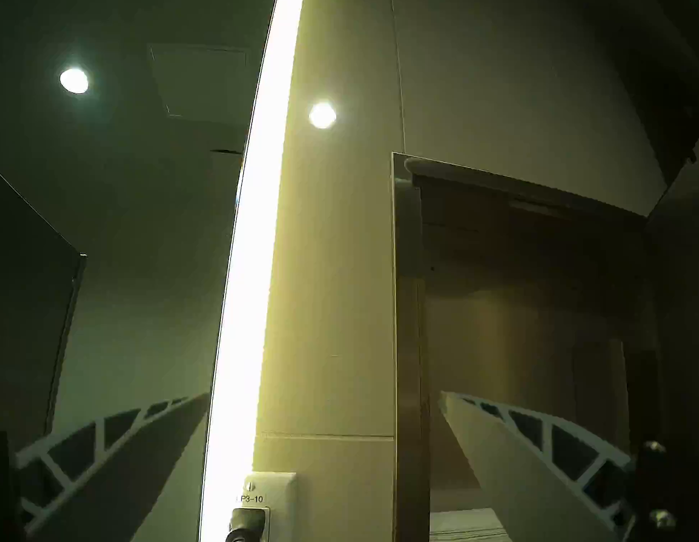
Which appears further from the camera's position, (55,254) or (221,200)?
(221,200)

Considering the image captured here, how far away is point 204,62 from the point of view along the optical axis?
158.6 cm

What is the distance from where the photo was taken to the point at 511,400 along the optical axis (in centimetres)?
44.2

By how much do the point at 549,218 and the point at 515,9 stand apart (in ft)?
1.570

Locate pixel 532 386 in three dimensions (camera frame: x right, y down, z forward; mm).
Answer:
(250, 153, 455)

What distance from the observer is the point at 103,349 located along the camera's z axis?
1.719 metres

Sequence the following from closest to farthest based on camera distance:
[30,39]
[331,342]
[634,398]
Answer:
[331,342] → [634,398] → [30,39]

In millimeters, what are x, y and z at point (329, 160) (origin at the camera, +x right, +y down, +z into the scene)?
(-20, -122, 389)

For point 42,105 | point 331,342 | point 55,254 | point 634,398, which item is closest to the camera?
point 331,342

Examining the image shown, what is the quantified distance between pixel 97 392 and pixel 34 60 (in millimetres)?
1763

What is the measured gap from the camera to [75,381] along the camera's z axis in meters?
1.628

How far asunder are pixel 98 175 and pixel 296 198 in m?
2.242

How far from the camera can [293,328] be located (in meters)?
0.314

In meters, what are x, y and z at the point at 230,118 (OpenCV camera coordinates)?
(-0.644, -0.849, 1.876)

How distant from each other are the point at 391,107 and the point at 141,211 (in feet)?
6.843

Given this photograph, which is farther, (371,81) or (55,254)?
(55,254)

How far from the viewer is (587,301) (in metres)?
0.522

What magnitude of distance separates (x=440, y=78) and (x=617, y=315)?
0.441 metres

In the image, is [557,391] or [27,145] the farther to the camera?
[27,145]

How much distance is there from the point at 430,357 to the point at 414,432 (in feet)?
0.479

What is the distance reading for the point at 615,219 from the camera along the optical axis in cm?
46.9

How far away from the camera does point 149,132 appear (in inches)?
73.63

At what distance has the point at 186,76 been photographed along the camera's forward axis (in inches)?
64.24
